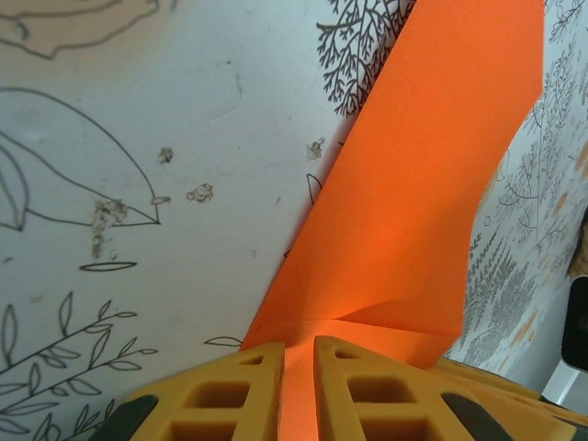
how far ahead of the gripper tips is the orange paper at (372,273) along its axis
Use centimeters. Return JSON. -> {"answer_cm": 1.9}
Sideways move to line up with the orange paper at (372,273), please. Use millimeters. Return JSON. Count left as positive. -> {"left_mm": -22}
